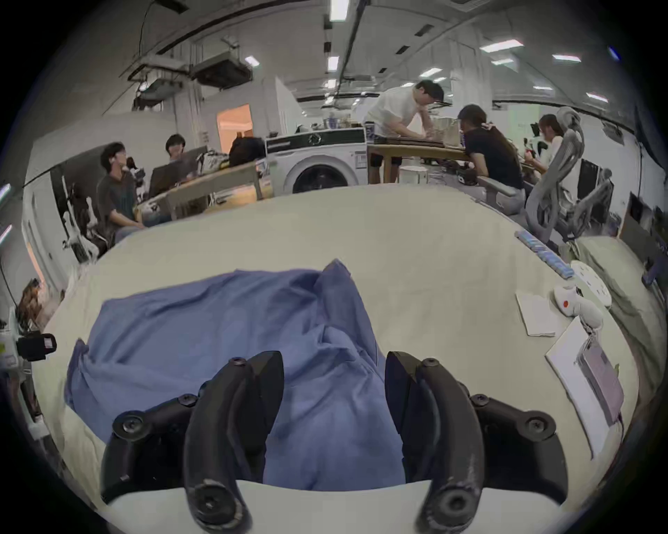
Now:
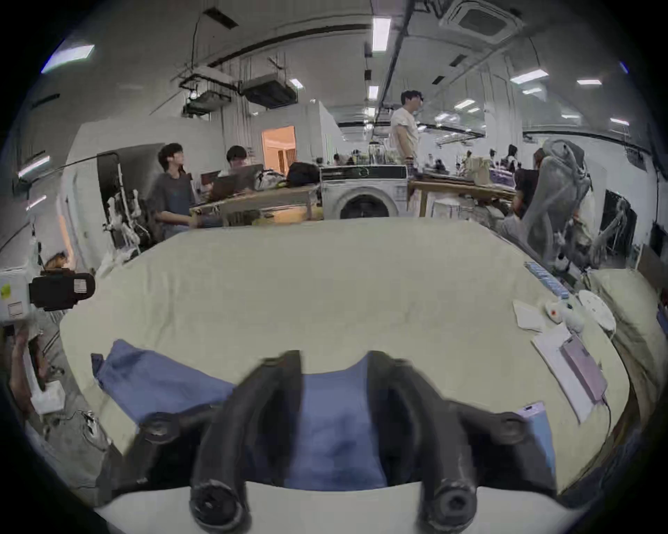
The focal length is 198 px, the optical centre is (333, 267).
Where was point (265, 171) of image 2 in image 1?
[206, 153]
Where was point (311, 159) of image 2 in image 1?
[266, 135]
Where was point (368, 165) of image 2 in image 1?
[320, 131]
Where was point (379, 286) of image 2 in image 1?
hidden
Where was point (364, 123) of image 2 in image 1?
[325, 96]
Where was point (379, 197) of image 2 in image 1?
[335, 166]
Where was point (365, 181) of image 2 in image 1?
[318, 150]
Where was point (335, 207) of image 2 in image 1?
[286, 181]
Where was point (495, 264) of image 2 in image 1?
[482, 236]
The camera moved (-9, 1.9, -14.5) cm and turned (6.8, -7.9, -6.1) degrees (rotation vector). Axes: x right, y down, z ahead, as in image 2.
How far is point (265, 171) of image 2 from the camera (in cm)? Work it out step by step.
In image 1: (206, 153)
Lens distortion: too large to triangulate
Depth ≈ 126.6 cm
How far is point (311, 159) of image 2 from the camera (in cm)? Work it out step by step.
In image 1: (266, 135)
Lens distortion: too large to triangulate
Depth ≈ 542.6 cm
